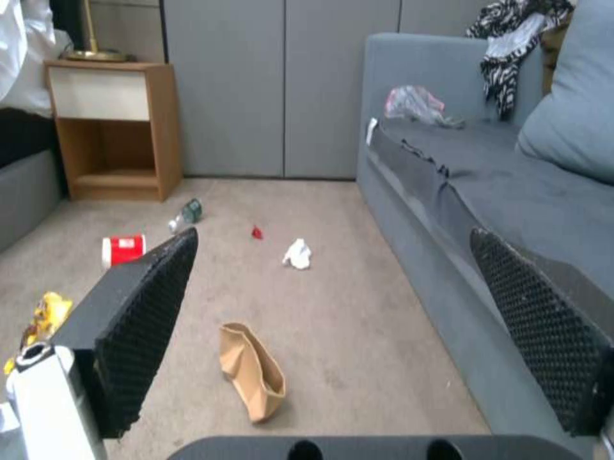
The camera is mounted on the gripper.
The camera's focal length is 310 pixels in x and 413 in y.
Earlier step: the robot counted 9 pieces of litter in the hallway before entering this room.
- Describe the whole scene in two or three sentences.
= A room with a beige carpeted floor has several pieces of litter scattered across it, including a can, a bottle and wrappers. A long upholstered sofa runs along the right side, and a small wooden cabinet stands at the back left in front of grey panels. Dark gripper fingers reach in from the left and right edges.
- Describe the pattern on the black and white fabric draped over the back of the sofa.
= It has a zebra-like striped pattern.
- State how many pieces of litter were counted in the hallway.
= 9 pieces
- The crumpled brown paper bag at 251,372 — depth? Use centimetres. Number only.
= 58.1
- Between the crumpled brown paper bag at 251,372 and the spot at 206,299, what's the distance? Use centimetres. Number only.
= 29.8
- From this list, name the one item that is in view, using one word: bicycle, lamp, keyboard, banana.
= Lamp
